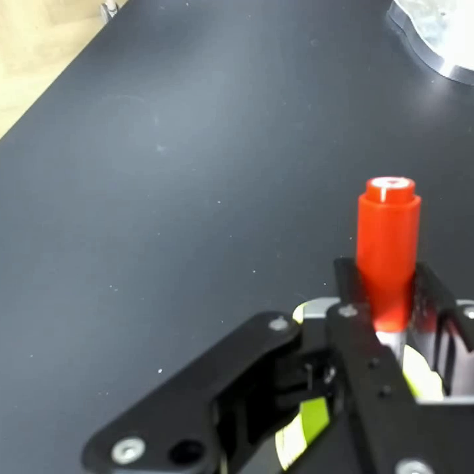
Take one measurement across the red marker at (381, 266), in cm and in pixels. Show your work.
Real size ≈ 1.9 cm
Opposite edges: (356, 264), (414, 269)
Apparent size = √((414 − 356)² + (269 − 264)²) = 58 px
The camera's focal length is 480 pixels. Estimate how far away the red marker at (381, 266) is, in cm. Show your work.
Distance = focal length × real size / apparent size = 480 × 1.9 / 58 = 15.7 cm
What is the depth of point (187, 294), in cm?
36.1
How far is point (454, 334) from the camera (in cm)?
12.5
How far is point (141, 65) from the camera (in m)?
0.460
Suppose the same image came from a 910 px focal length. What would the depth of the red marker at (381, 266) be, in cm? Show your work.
Distance = focal length × real size / apparent size = 910 × 1.9 / 58 = 29.8 cm
